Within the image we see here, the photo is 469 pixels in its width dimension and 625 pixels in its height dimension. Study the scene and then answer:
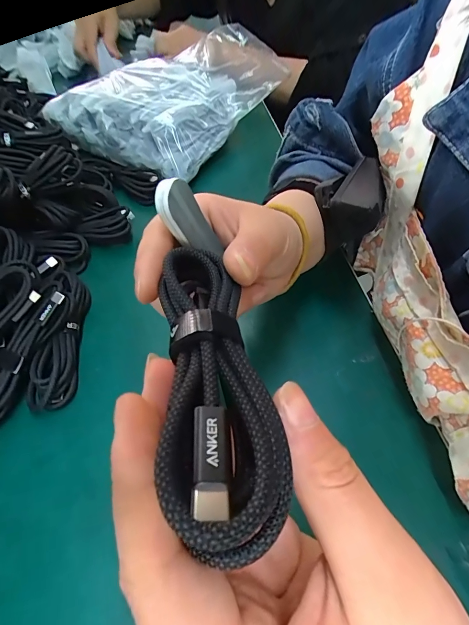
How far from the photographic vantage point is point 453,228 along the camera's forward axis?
213mm

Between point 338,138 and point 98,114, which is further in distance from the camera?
point 98,114

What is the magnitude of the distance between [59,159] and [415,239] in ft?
1.011

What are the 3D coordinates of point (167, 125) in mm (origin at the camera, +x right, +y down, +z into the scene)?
(-76, -211, 385)

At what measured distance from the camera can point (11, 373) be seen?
236mm

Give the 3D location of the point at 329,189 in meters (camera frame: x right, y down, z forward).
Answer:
(0.069, -0.089, 0.248)

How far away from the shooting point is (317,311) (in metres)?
0.290

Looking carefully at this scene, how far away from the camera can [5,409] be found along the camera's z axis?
237 millimetres

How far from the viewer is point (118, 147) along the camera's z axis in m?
0.416

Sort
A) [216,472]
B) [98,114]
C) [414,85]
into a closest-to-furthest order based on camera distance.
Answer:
[216,472] < [414,85] < [98,114]

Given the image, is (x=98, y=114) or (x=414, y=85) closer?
(x=414, y=85)

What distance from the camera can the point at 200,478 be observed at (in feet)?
0.236

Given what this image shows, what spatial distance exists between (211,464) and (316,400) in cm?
19.4

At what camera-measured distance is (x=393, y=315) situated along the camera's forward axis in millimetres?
242

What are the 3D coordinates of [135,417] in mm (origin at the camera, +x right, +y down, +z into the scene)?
(-25, 26, 86)

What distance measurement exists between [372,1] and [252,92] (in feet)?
0.753

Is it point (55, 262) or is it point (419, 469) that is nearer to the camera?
point (419, 469)

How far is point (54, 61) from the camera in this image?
0.637 metres

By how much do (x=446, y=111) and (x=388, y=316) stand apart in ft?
0.423

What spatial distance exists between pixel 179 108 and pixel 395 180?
275mm

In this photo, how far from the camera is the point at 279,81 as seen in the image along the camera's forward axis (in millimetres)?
511

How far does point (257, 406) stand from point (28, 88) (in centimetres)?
66.8

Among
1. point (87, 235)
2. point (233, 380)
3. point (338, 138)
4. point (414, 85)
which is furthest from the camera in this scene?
point (87, 235)
